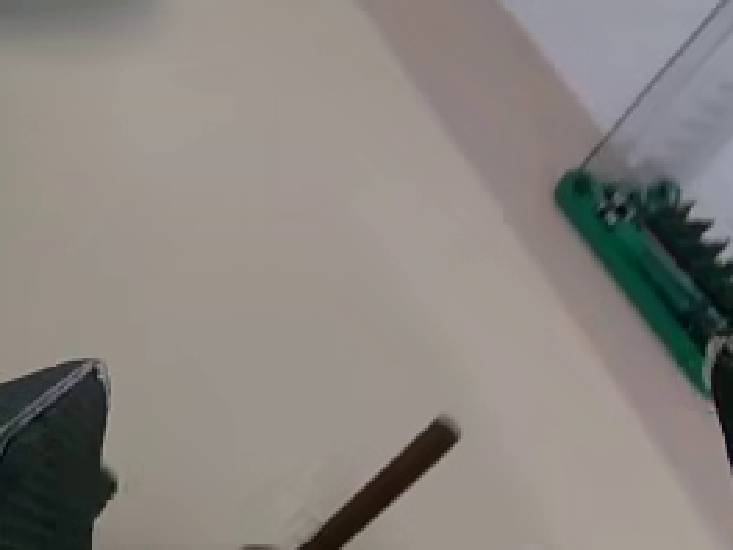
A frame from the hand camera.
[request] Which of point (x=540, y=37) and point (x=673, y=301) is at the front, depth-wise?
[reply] Point (x=673, y=301).
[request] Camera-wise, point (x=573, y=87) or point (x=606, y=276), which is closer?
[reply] Point (x=606, y=276).
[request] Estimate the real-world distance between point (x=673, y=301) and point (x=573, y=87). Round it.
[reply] 9 in.
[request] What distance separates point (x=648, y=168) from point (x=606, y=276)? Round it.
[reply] 6 in.
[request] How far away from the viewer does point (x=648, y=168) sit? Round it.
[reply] 29 in.
